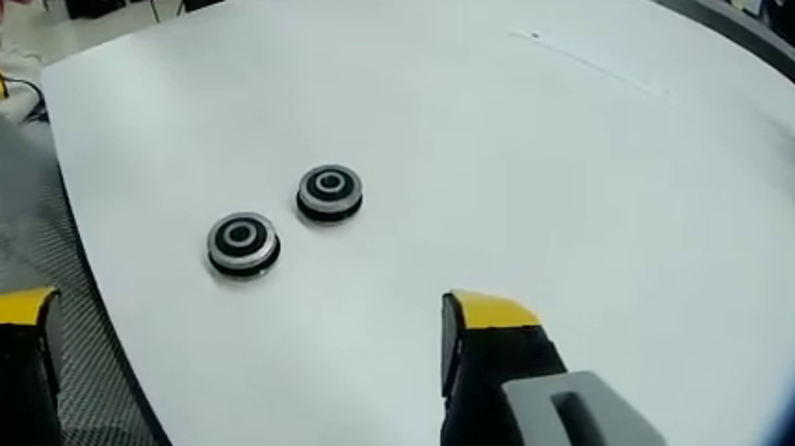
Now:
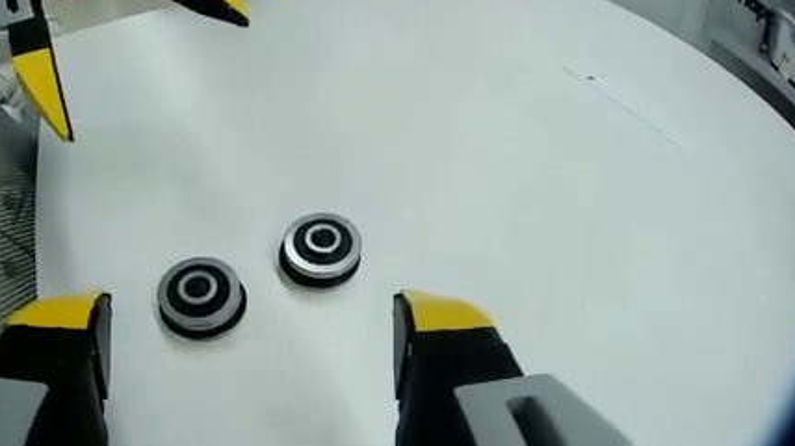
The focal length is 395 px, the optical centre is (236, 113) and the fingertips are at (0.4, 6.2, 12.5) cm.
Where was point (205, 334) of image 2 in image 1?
[250, 271]
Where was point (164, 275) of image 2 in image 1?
[210, 230]
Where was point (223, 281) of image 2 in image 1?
[260, 227]
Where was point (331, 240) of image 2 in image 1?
[337, 183]
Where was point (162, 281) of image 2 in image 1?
[210, 234]
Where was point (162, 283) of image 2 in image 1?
[210, 235]
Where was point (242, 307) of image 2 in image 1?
[278, 245]
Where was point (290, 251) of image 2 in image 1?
[305, 195]
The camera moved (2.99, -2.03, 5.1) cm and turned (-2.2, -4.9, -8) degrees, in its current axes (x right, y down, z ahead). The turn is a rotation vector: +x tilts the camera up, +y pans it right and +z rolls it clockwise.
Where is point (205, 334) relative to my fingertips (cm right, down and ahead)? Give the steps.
Same point in image 1: (250, 271)
Lens distortion: too large to triangulate
Estimated depth: about 16.5 cm
Right of the camera: about -1.4 cm
Down from the camera: about 10.5 cm
Offset = (right, down, depth) - fingertips = (-1.4, 10.5, 16.5) - (0.4, 6.2, 12.5) = (-1.8, 4.3, 4.0) cm
Would closing now pinch that exact spot? no
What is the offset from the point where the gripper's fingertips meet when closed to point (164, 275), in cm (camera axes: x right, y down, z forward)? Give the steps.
Same point in image 1: (210, 230)
Lens distortion: too large to triangulate
Estimated depth: about 18.7 cm
Right of the camera: about -3.7 cm
Down from the camera: about 8.3 cm
Offset = (right, down, depth) - fingertips = (-3.7, 8.3, 18.7) - (0.4, 6.2, 12.5) = (-4.1, 2.1, 6.2) cm
Would closing now pinch that exact spot? no
